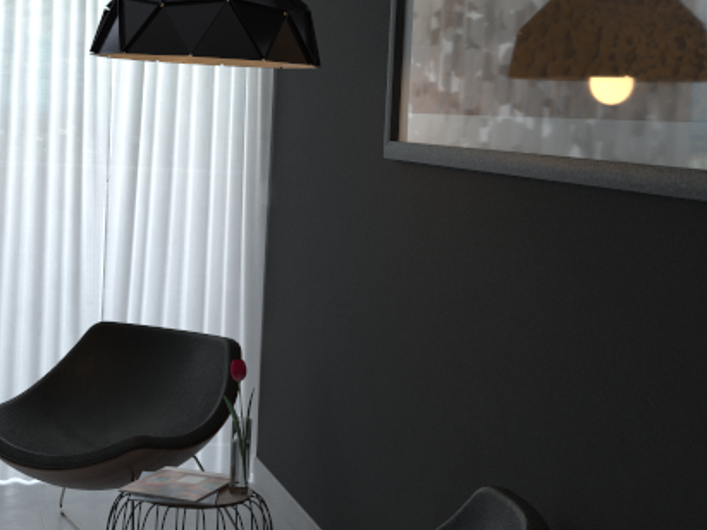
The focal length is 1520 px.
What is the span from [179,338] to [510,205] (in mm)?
2055

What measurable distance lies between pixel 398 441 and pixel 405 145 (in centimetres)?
81

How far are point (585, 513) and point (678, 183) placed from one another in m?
0.76

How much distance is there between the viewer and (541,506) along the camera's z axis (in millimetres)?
3225

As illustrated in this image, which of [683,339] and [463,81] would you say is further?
[463,81]

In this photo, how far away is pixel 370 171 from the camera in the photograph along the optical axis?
4.54 m

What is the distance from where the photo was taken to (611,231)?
293 centimetres

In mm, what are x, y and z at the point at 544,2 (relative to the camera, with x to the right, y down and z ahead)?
(408, -562, 3261)

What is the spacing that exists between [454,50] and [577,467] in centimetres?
122

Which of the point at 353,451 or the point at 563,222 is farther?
the point at 353,451

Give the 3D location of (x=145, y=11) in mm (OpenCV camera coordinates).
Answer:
(-509, -620, 3697)

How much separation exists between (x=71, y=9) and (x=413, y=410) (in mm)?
2380

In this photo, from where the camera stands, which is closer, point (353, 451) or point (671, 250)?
point (671, 250)

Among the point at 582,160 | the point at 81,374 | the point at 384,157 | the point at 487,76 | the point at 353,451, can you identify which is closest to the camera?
the point at 582,160

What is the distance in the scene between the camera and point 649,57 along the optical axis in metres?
2.78

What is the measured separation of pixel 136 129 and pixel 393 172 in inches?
64.9

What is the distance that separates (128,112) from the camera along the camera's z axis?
5.74m

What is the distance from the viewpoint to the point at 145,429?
5.09m

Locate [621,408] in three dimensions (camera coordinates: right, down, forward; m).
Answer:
(0.50, 0.27, 2.87)

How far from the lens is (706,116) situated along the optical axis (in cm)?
257

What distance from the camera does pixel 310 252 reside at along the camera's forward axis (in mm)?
5225

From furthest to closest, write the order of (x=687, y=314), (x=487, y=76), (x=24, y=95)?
(x=24, y=95)
(x=487, y=76)
(x=687, y=314)

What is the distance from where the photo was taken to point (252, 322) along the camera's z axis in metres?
5.92
